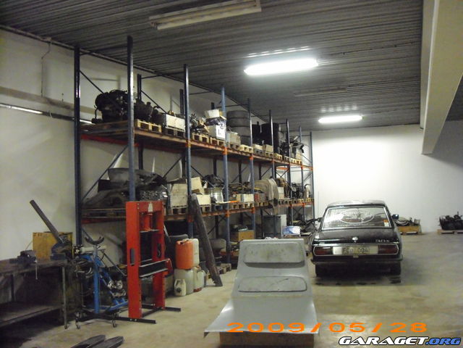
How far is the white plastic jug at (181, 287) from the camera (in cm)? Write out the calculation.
Opposite edges: (180, 279), (180, 296)
Real span ≈ 28.8 cm
Apparent span = 296 − 279 = 17 px
Focal length ≈ 500 px
Distance from the camera = focal length × real span ÷ apparent span = 500 × 28.8 ÷ 17 = 847.1 cm
